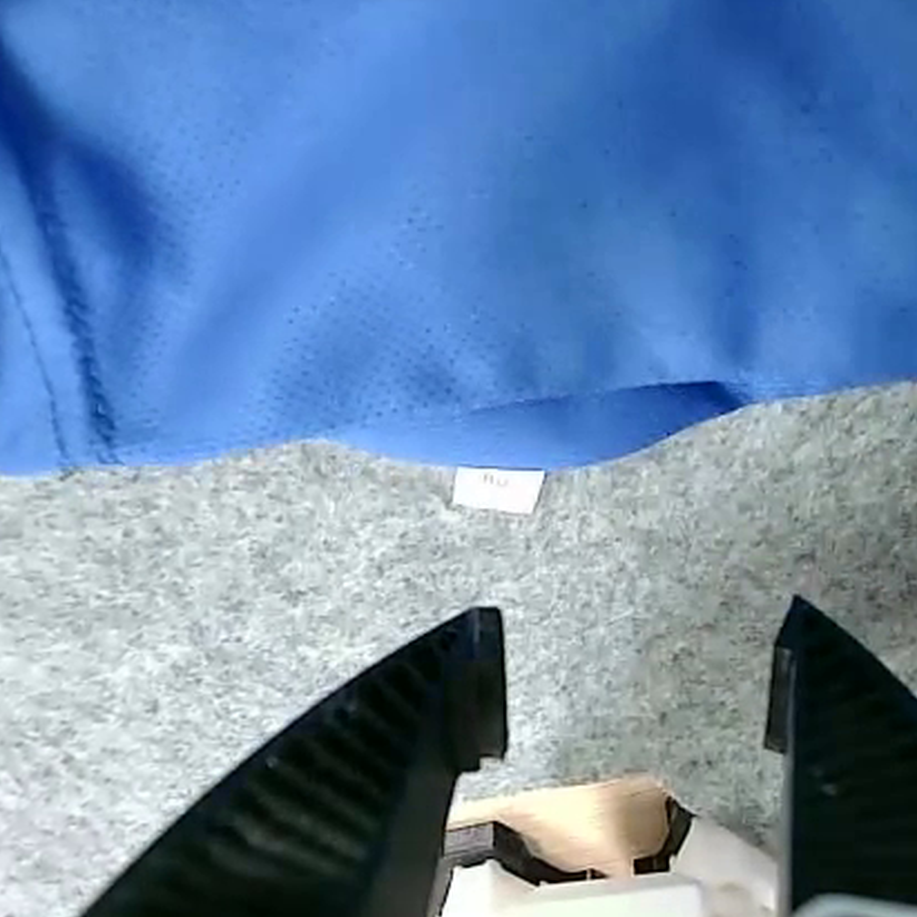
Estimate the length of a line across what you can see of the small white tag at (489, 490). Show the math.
True size ≈ 1.4 cm
Opposite edges: (453, 489), (538, 493)
Size in pixels = sqrt((538 - 453)^2 + (493 - 489)^2) = 85 px
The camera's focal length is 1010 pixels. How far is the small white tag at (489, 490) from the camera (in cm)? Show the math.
Distance from the camera = focal length * true size / size in pixels = 1010 * 1.4 / 85 = 16.6 cm
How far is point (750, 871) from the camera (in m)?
0.22
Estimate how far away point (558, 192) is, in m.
0.14
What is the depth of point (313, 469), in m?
0.16
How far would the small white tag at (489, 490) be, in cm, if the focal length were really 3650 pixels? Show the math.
Distance from the camera = focal length * true size / size in pixels = 3650 * 1.4 / 85 = 60.1 cm
